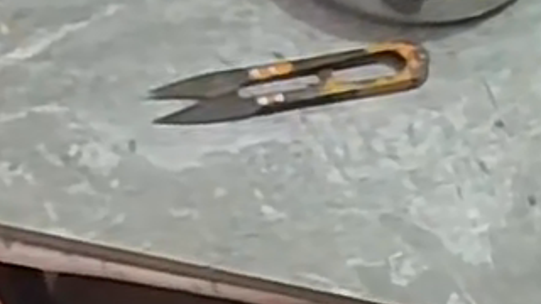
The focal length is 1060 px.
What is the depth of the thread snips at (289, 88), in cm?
45.3
